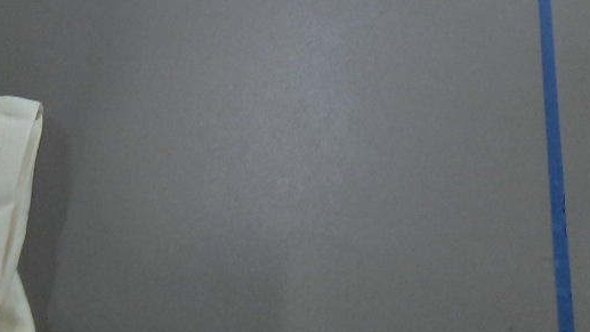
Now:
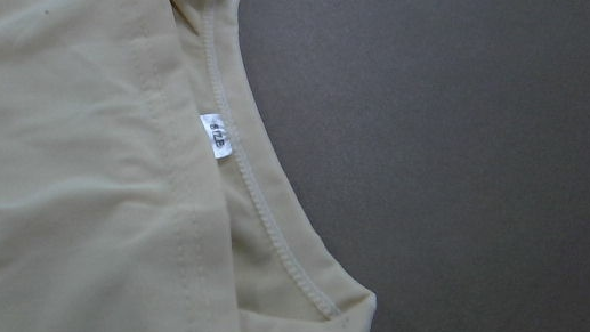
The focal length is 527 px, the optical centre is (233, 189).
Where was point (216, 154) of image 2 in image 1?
out of view
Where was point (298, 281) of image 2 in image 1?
out of view
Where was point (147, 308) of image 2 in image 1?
out of view
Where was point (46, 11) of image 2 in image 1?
out of view
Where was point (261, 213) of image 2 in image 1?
out of view
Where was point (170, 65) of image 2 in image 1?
out of view
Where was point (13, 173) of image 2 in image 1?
out of view
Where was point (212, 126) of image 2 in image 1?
out of view
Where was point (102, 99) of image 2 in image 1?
out of view
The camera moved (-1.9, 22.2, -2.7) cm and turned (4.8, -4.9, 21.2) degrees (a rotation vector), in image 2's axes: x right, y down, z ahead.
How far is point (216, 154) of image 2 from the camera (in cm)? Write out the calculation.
In image 1: out of view, so can't triangulate
Depth ≈ 20.5 cm
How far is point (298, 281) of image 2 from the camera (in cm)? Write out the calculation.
In image 1: out of view, so can't triangulate
Depth ≈ 18.1 cm
